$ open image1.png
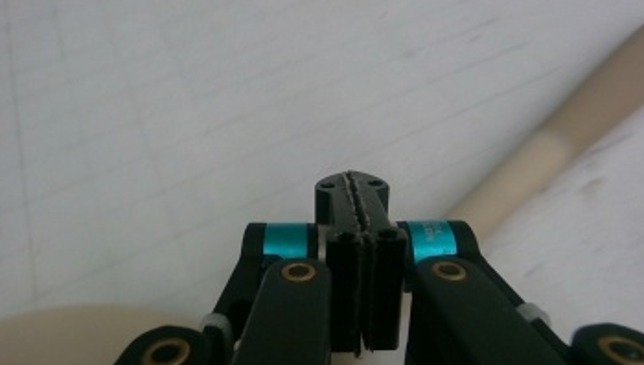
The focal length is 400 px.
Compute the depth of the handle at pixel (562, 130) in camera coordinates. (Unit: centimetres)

15.2 centimetres

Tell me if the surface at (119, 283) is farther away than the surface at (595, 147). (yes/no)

no

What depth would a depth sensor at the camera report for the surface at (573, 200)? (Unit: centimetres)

13.7 centimetres

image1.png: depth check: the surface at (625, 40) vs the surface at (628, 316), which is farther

the surface at (625, 40)

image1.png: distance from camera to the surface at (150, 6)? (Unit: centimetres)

20.6 centimetres

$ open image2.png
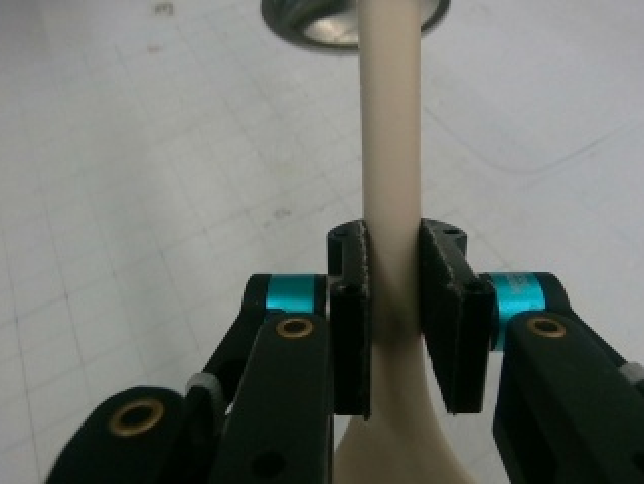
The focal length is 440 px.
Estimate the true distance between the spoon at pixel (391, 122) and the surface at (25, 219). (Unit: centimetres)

24.0 centimetres

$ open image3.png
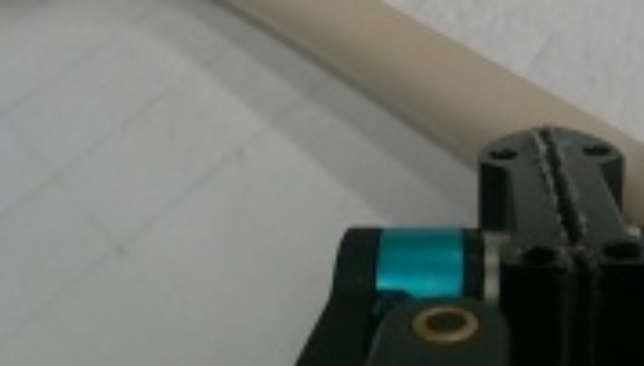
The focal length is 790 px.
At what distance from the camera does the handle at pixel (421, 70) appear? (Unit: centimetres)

12.5 centimetres

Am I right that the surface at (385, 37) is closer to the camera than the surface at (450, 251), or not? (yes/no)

no

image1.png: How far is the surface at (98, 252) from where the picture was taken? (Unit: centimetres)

13.2 centimetres

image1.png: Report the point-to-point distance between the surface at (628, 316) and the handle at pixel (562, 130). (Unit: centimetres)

6.8 centimetres

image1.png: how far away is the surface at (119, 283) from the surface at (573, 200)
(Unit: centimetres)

15.3 centimetres

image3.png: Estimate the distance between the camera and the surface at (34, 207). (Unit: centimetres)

13.9 centimetres

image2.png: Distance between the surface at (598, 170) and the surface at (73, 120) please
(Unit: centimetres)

32.0 centimetres

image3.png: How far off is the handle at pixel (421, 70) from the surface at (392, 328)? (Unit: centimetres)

6.5 centimetres

